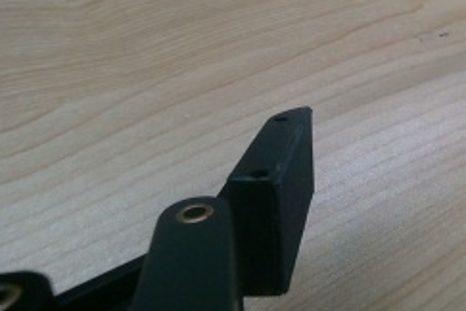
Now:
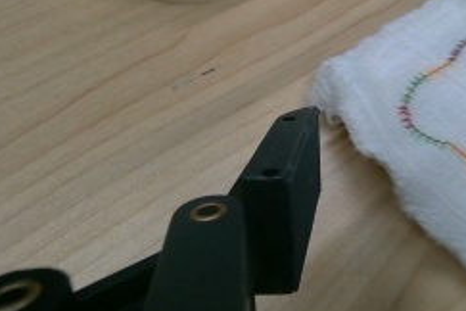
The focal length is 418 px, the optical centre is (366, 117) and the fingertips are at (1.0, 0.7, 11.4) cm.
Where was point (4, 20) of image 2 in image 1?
out of view
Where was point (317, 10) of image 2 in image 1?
out of view
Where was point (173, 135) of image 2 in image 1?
[425, 73]
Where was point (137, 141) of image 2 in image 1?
[399, 71]
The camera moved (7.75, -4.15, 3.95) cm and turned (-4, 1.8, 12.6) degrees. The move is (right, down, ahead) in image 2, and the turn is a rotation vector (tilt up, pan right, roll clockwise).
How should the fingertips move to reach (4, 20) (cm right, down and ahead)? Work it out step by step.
In image 1: out of view, so can't triangulate
Depth by eye ≈ 16.0 cm
Right of the camera ≈ -14.0 cm
Down from the camera ≈ -3.8 cm
From the fingertips = (right, down, depth) - fingertips = (-14.0, -3.8, 16.0) - (1.0, 0.7, 11.4) = (-15.0, -4.5, 4.6) cm
Would closing now pinch that exact spot? no
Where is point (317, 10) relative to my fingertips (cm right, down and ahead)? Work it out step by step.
In image 1: out of view, so can't triangulate
Depth by eye ≈ 17.7 cm
Right of the camera = (x - centre x) × depth / focal length = (317 - 366) × 17.7 / 418 = -2.1 cm
Down from the camera = (y - centre y) × depth / focal length = (10 - 117) × 17.7 / 418 = -4.5 cm
From the fingertips = (right, down, depth) - fingertips = (-2.1, -4.5, 17.7) - (1.0, 0.7, 11.4) = (-3.1, -5.2, 6.3) cm
Would closing now pinch that exact spot? no
